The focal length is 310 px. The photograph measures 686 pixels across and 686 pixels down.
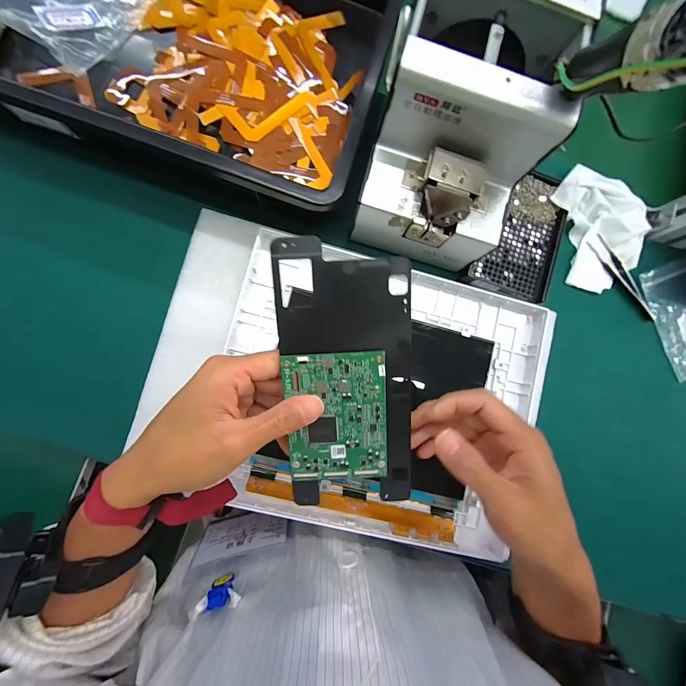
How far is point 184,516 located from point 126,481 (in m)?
0.063

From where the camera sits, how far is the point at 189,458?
0.180 meters

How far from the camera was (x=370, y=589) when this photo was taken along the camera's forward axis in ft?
0.834

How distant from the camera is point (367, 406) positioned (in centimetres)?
21.6

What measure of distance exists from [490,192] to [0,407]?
603mm

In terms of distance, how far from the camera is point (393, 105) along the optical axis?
0.219 meters

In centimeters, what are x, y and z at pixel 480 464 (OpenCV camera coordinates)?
(9.0, 8.0, 20.5)

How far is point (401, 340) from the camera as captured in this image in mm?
209

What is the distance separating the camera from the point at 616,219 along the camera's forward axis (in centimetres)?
34.1

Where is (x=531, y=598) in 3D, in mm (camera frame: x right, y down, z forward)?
(148, 201, 245)

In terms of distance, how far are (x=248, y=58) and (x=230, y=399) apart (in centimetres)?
34.0

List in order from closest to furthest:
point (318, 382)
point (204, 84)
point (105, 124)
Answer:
point (318, 382)
point (105, 124)
point (204, 84)

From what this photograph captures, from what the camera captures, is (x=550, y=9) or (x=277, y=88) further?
(x=277, y=88)

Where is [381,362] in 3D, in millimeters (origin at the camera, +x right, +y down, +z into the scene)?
(26, 13, 209)

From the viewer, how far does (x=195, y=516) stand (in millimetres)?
235

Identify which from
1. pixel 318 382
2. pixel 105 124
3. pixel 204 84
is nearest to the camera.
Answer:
pixel 318 382

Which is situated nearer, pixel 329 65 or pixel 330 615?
pixel 330 615

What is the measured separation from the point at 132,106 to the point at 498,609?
2.188 feet

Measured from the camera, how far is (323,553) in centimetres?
28.9

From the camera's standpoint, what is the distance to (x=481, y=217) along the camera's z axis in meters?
0.262

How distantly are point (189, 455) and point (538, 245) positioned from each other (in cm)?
38.0

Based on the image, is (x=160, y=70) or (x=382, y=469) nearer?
(x=382, y=469)

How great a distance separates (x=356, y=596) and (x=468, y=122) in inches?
14.70
